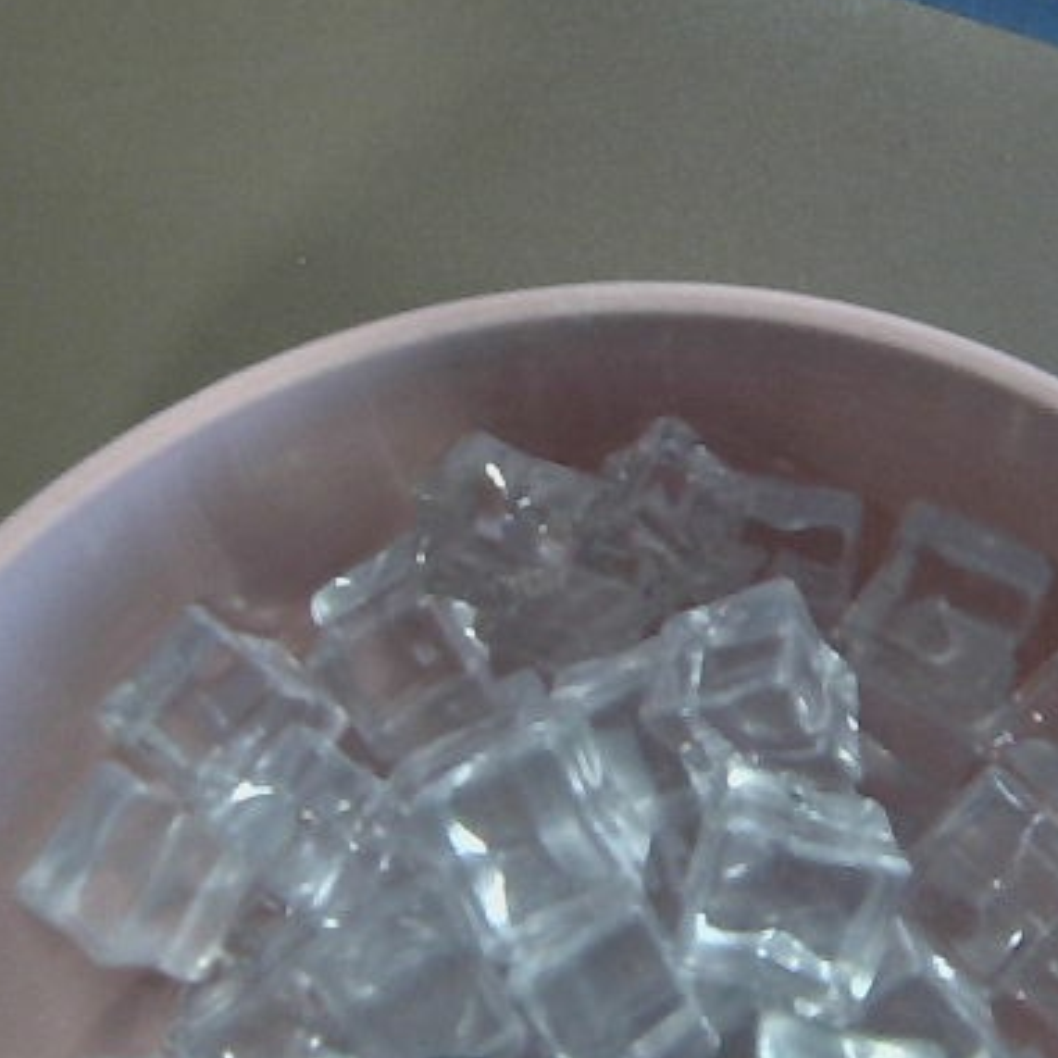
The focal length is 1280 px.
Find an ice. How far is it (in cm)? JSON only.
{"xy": [131, 876], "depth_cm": 18.1}
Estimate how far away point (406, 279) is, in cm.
23.7
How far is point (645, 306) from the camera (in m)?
0.14
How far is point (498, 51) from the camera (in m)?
0.24
